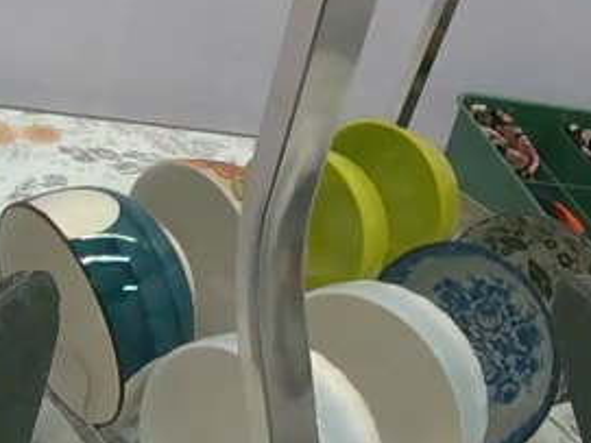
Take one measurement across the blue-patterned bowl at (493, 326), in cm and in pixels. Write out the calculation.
Actual size: about 10.8 cm
Edges: (437, 243), (539, 425)
Size in the image = sqrt((539 - 437)^2 + (425 - 243)^2) = 209 px
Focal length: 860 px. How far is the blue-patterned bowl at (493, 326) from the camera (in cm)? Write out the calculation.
Depth = focal length * actual size / size in the image = 860 * 10.8 / 209 = 44.4 cm
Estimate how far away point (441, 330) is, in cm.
38.4
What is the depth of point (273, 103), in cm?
21.1
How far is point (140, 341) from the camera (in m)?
0.37
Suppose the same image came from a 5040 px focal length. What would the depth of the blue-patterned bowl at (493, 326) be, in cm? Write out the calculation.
Depth = focal length * actual size / size in the image = 5040 * 10.8 / 209 = 260.4 cm
